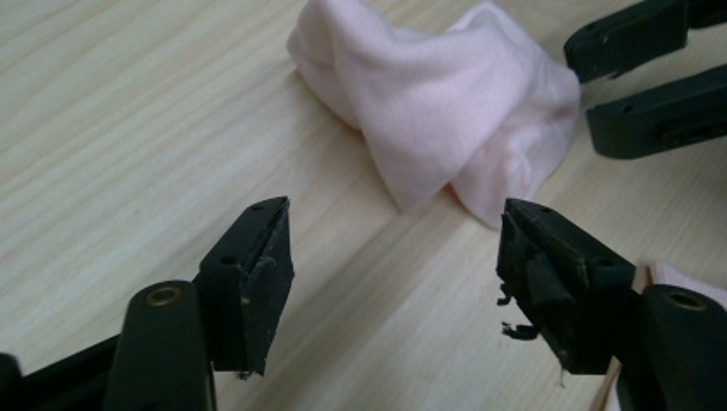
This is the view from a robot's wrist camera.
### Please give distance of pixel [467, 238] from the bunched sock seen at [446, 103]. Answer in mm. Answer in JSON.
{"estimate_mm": 60}

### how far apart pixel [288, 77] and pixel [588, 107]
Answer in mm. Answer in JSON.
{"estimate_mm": 142}

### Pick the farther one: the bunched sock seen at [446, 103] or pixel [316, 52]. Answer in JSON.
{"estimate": "pixel [316, 52]"}

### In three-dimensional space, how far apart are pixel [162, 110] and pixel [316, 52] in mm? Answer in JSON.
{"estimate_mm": 63}

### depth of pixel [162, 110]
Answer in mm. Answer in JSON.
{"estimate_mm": 140}

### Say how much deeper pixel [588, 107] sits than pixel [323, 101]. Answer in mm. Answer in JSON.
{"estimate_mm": 26}

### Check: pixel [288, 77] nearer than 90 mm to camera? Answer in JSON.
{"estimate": false}

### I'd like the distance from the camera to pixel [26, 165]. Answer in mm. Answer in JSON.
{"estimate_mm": 125}

